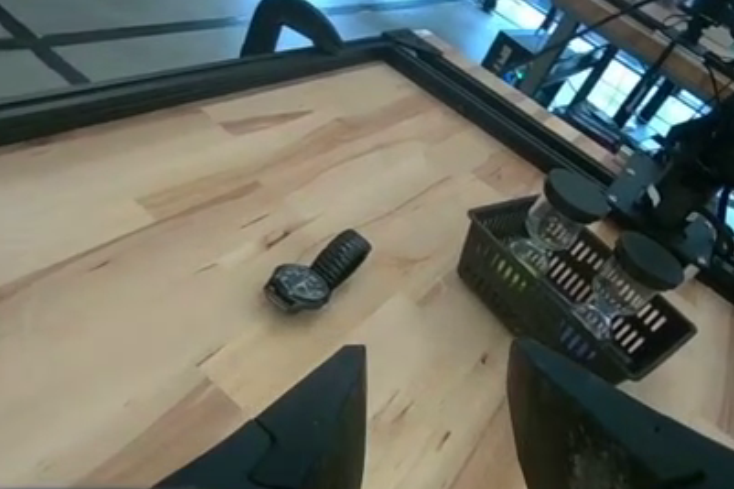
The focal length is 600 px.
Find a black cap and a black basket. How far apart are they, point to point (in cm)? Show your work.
Black cap: at (575, 193), depth ≈ 39.1 cm
Black basket: at (529, 301), depth ≈ 39.9 cm
Difference in the image plane ≈ 7.7 cm
Depth difference = 39.9 − 39.1 = 0.8 cm
Distance = √(difference in the image plane² + depth difference²) = √(7.7² + 0.8²) = 7.7 cm
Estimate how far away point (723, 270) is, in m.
0.607
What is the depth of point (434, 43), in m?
0.808
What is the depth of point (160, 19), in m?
2.444
